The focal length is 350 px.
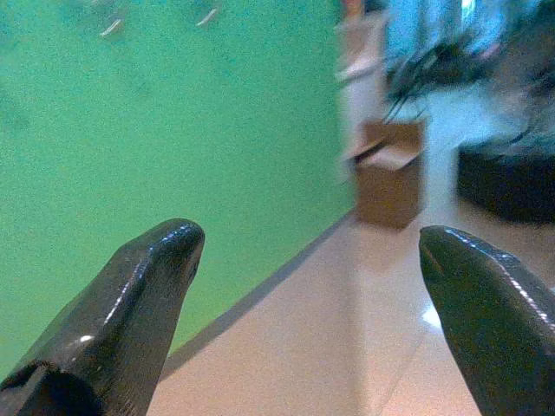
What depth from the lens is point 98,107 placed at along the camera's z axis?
27.5 centimetres

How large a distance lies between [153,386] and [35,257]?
0.241 m

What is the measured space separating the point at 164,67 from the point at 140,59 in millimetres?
23

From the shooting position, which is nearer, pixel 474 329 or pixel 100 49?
pixel 474 329

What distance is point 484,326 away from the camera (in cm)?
7.2

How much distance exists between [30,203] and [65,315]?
24.1cm

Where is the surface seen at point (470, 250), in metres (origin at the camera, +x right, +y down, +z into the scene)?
(0.044, 0.009, 0.081)

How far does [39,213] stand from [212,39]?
0.733ft

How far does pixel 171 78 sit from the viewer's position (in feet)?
1.047

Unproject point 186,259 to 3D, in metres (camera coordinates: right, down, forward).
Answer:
(-0.024, 0.013, 0.090)

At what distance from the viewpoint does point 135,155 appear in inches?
12.05

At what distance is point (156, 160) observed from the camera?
32.2cm

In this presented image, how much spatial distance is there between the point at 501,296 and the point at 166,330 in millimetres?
71

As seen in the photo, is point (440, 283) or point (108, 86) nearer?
point (440, 283)

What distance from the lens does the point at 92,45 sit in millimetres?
264

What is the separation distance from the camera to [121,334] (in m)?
0.061

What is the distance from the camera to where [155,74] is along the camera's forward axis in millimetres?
306

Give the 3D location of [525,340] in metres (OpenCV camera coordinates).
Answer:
(0.043, 0.023, 0.061)

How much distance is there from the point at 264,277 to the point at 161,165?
0.719 feet

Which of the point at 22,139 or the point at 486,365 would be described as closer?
the point at 486,365

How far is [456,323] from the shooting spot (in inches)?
3.25
